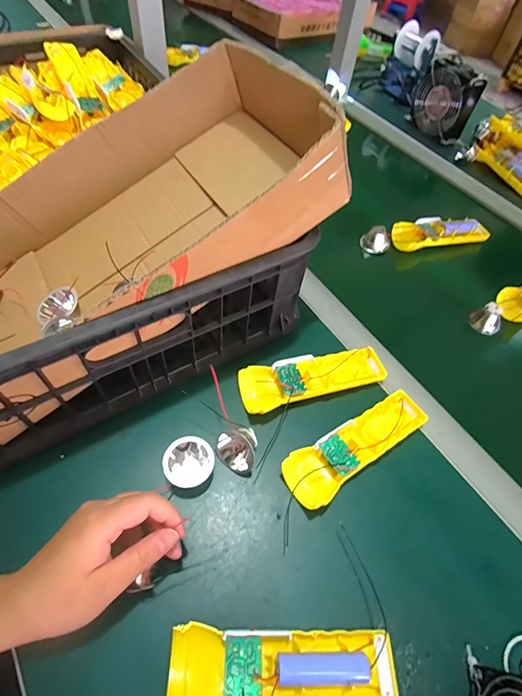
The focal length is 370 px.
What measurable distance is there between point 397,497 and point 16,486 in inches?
14.04

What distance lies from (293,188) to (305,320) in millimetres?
198

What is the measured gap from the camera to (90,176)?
0.418m

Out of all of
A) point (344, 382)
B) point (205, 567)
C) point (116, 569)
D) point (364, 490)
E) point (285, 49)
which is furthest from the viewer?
point (285, 49)

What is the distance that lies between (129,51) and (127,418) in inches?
23.22

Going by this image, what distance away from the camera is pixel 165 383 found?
1.316 ft

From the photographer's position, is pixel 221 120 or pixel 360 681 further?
pixel 221 120

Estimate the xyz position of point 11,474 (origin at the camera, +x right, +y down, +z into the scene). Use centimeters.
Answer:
(-22.6, 11.5, 33.8)

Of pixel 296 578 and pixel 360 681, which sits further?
pixel 296 578

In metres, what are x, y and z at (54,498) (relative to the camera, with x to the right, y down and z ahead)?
(-0.192, 0.140, 0.348)

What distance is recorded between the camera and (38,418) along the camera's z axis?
342mm

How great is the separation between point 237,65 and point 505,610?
1.898 ft

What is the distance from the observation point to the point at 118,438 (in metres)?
0.376

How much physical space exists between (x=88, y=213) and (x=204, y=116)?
0.177m

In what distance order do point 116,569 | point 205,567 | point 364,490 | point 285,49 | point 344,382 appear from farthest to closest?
point 285,49
point 344,382
point 364,490
point 205,567
point 116,569

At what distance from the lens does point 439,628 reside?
308 mm

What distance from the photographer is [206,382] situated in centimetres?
41.0

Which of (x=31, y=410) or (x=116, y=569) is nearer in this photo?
(x=116, y=569)

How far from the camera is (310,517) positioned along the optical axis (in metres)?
0.346

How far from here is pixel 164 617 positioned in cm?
29.5

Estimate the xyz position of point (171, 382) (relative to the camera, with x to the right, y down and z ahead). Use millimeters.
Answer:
(-97, 37, 403)

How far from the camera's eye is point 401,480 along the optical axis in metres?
0.372

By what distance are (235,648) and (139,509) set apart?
119 mm
